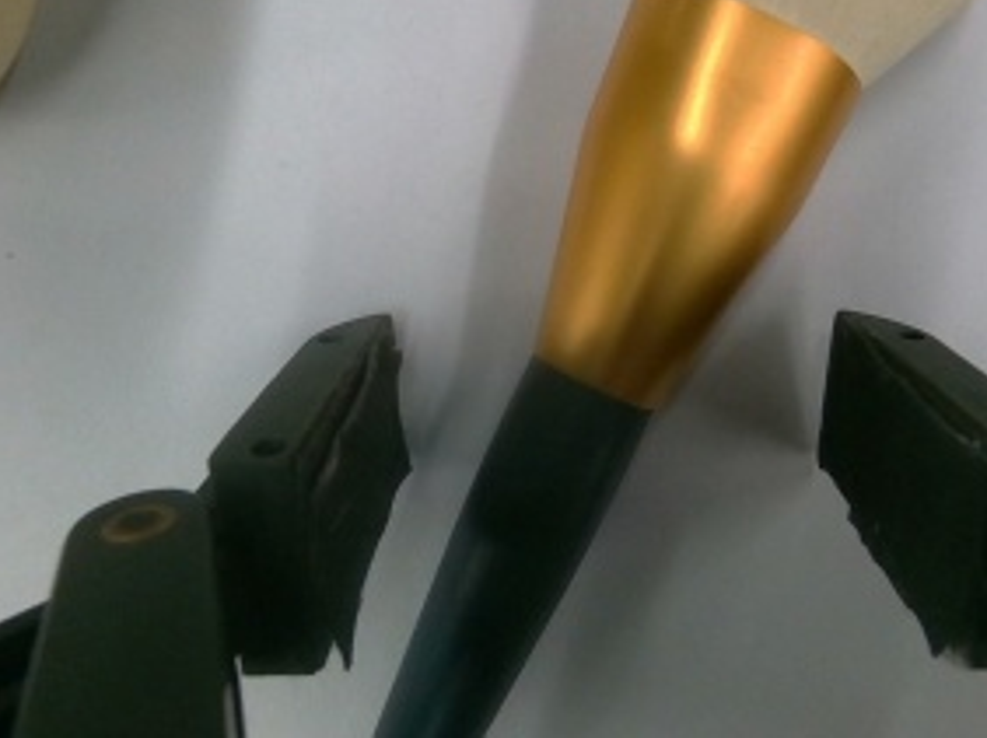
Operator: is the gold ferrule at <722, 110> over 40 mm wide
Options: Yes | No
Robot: No
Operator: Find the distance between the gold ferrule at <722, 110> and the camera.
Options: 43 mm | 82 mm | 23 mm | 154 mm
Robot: 82 mm
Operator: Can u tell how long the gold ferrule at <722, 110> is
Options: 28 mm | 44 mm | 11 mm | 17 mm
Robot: 44 mm
